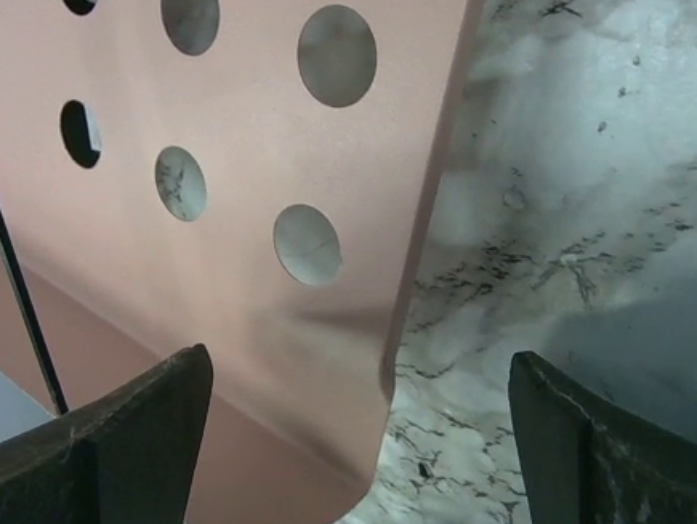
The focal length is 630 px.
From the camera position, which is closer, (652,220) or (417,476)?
(652,220)

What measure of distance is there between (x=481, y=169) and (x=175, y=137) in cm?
7.8

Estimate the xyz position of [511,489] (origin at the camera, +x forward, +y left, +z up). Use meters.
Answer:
(0.174, -0.046, -0.065)

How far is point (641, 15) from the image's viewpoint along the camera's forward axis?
110 millimetres

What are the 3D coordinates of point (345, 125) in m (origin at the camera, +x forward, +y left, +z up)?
(0.133, 0.001, 0.028)

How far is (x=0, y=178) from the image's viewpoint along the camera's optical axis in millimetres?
218

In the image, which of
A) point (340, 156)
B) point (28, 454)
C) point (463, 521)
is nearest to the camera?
point (28, 454)

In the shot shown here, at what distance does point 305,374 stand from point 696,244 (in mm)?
95

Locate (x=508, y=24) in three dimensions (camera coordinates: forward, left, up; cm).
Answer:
(13.1, -3.4, 5.0)

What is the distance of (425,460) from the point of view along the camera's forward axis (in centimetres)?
20.2

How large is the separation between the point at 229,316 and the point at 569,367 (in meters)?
0.09

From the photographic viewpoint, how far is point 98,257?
0.656 ft

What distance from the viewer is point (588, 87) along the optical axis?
0.12 metres

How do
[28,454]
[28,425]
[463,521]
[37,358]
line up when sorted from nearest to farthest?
[28,454], [37,358], [463,521], [28,425]

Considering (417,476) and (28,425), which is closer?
(417,476)

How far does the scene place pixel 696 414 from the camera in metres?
0.12

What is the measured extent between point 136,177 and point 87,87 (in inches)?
1.12

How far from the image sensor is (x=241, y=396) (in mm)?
181

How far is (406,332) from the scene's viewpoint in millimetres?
190

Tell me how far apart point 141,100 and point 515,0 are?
0.10 m

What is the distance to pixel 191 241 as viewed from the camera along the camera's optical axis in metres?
0.17

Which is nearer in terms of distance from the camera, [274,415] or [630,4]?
[630,4]
